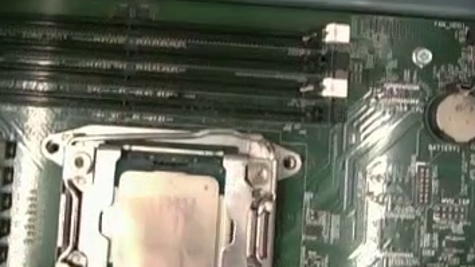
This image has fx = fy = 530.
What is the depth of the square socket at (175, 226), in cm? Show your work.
Actual size ≈ 8.2 cm
Endpoints: (59, 222), (274, 231)
Size in the image = √((274 - 59)² + (231 - 222)²) = 215 px
Depth = focal length · actual size / size in the image = 530 · 8.2 / 215 = 20.2 cm
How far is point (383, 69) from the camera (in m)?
0.21
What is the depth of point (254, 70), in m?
0.21
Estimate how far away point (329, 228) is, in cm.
21.0
